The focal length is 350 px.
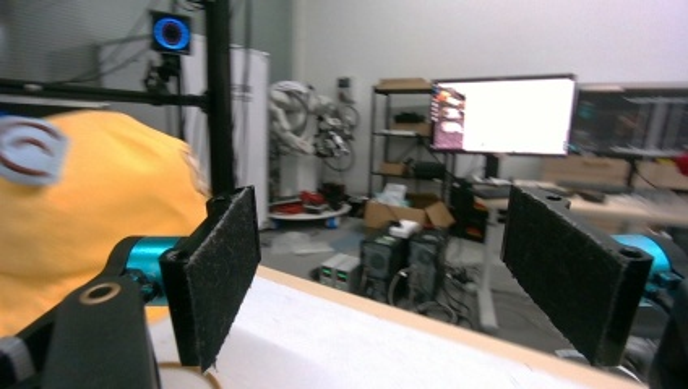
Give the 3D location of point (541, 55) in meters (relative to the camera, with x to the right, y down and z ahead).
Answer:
(1.584, -1.111, 2.816)

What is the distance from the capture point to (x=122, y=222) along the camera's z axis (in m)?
0.227

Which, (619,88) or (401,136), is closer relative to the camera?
(619,88)

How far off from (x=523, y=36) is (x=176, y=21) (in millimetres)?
2724

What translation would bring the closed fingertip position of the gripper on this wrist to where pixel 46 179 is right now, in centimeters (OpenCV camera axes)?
(-18.2, -1.5, 9.0)

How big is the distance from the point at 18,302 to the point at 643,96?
1.960 m

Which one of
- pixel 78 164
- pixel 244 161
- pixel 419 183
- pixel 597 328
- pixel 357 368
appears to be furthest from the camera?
pixel 419 183

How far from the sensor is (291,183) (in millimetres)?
3298

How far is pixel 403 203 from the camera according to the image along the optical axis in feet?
9.543

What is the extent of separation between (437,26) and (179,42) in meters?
2.619

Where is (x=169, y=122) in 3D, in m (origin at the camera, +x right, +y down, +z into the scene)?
(-1.022, -0.419, 2.056)

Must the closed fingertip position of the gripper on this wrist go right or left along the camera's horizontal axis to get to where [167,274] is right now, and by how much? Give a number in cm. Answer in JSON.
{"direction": "left", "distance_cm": 4.1}

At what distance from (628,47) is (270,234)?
306.8cm

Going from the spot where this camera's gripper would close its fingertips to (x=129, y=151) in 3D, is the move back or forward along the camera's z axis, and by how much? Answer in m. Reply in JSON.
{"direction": "forward", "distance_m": 0.125}

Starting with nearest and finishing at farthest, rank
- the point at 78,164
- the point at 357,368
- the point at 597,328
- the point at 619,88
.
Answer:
the point at 597,328 → the point at 78,164 → the point at 357,368 → the point at 619,88

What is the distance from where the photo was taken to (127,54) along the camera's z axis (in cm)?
226.7

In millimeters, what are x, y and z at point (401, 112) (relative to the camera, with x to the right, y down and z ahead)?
(557, -788, 3421)

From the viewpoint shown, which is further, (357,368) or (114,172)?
(357,368)

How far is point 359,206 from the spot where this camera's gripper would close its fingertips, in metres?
3.413

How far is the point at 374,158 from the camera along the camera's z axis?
3.583m

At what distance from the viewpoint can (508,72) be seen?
2946 millimetres

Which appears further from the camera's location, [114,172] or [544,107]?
[544,107]

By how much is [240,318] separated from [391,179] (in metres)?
3.121

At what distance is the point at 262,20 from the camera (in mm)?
3479

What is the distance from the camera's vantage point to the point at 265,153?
265.6cm

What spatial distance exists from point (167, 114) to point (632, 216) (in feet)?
7.483

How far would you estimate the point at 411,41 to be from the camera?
129.91 inches
